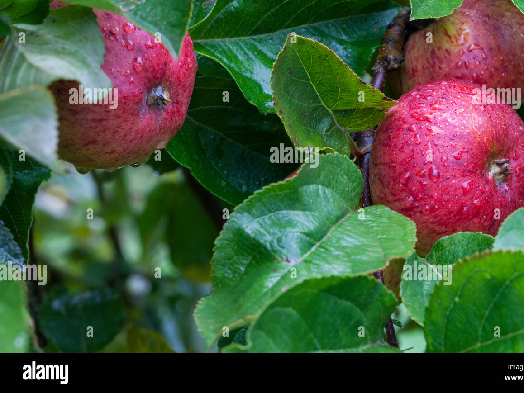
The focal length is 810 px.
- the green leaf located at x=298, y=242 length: 9 centimeters
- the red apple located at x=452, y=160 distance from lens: 36 centimeters
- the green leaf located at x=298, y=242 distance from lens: 33 centimeters
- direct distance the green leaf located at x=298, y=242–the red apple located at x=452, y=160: 8 centimeters
